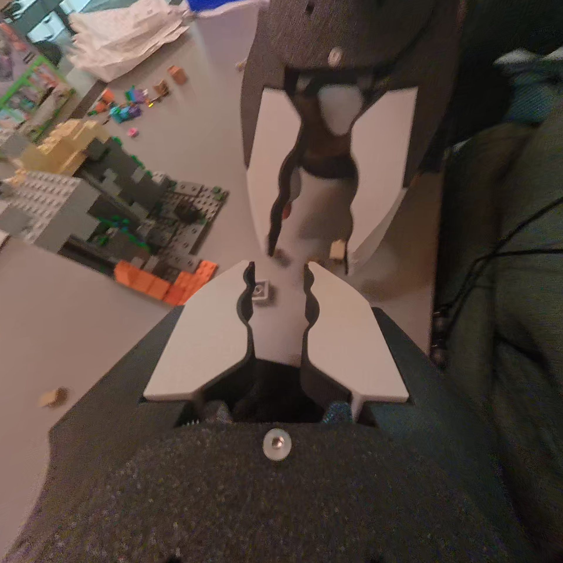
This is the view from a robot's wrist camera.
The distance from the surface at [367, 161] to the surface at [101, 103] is 20 in.
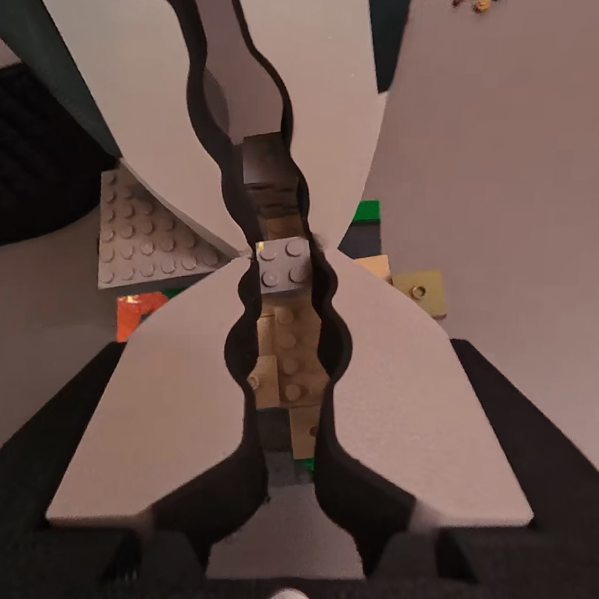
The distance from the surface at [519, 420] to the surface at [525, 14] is 11 in.
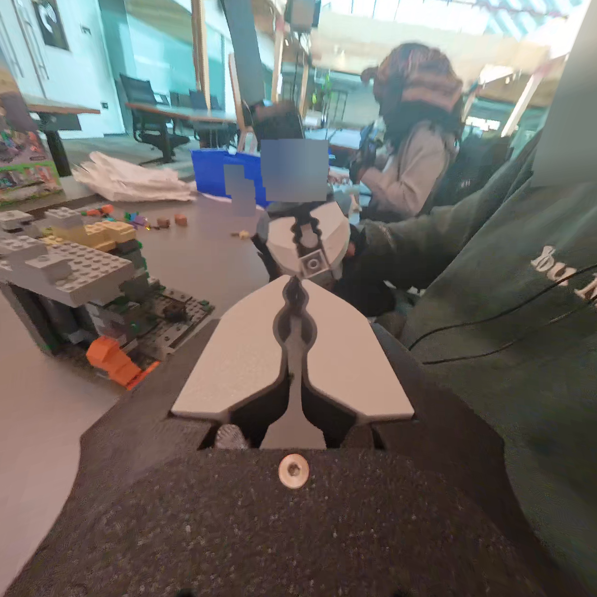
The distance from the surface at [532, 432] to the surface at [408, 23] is 253 in.
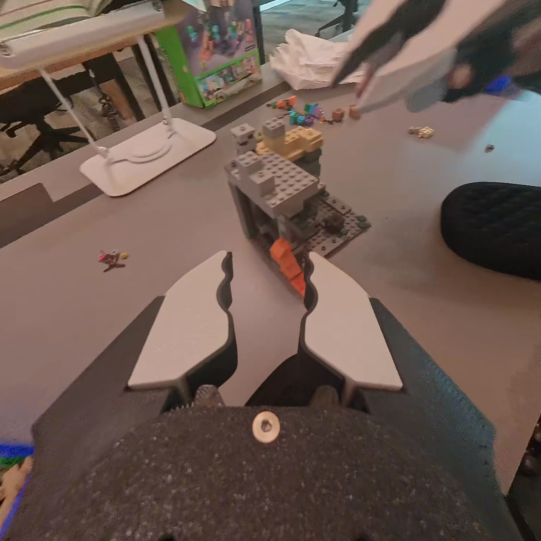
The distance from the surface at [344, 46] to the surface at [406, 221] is 20 in.
